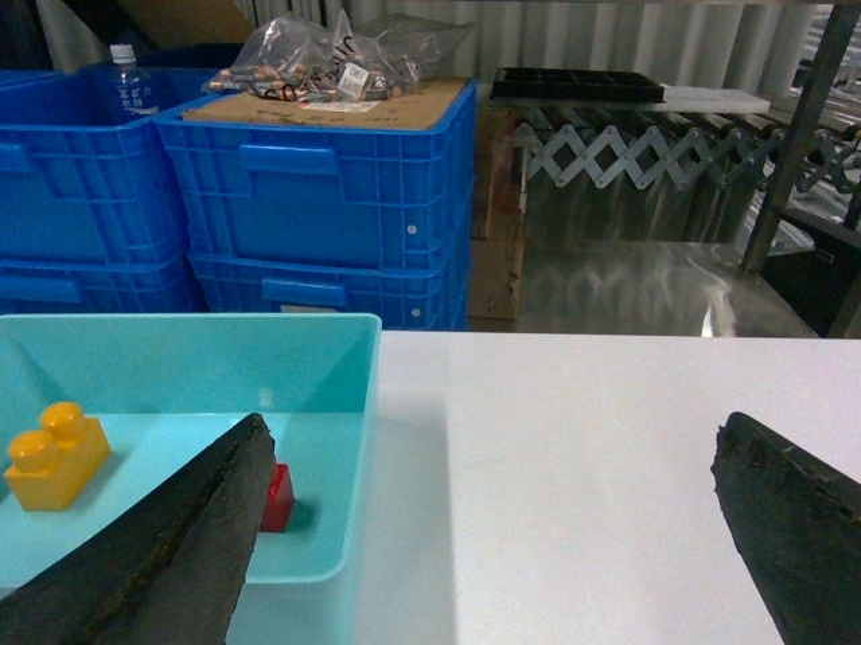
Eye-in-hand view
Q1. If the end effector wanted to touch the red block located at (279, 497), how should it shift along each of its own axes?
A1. Left by 4.6 in, then down by 8.0 in, then forward by 7.0 in

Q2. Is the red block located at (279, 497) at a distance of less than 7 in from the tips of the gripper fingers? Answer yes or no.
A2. No

